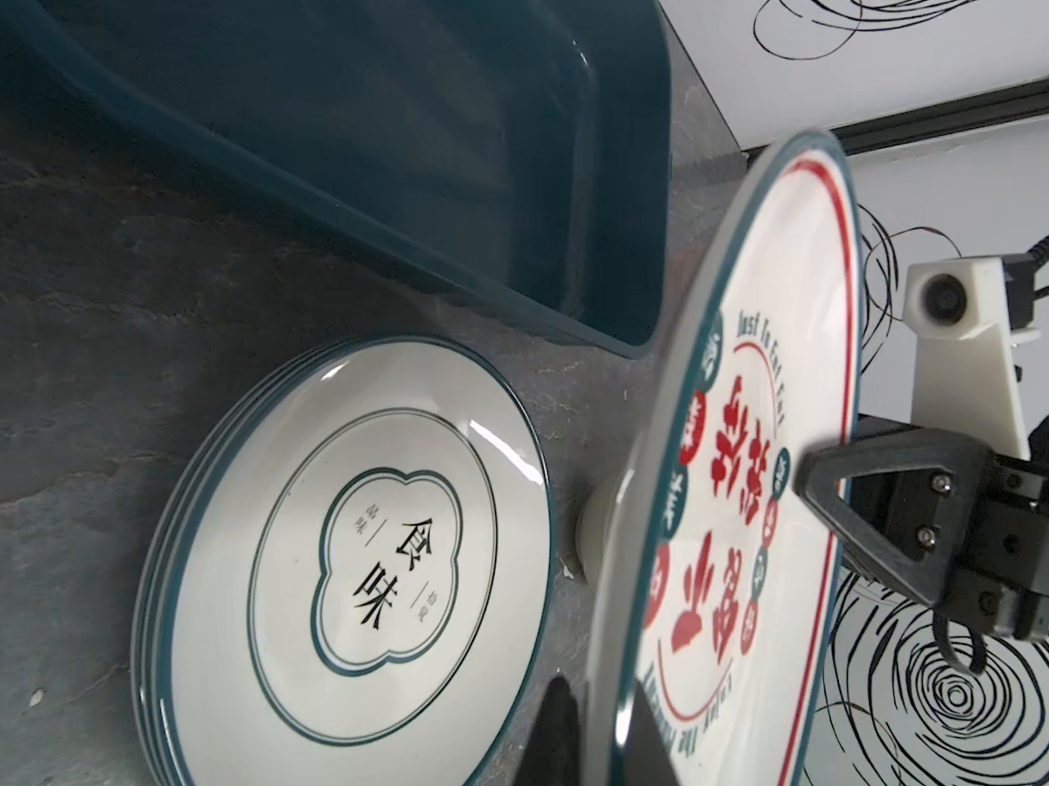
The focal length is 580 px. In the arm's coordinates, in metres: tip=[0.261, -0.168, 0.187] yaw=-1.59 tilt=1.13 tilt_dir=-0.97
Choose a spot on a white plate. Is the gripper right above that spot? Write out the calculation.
White plate: pixel (351, 596)
Going straight down, the gripper lands at: (91, 569)
Offset right in the picture ≈ 0.085 m
Offset up in the picture ≈ -0.026 m
Picture right, in the arm's axes = (cos(yaw), sin(yaw)) = (cos(-1.59), sin(-1.59)) = (-0.019, -1.000)
Picture up, in the arm's axes = (-sin(yaw), cos(yaw)) = (1.000, -0.019)
Move = offset right * picture right + offset up * picture up = 0.085 * (-0.019, -1.000) + (-0.026) * (1.000, -0.019) = (-0.028, -0.085) m
Goal = tip + move = (0.261, -0.168) + (-0.028, -0.085) = (0.233, -0.253) m
Length of the move = sqrt((-0.028)^2 + (-0.085)^2) = 0.089 m
Lined up (within 0.02 m)? 0.089 >= 0.02, so no
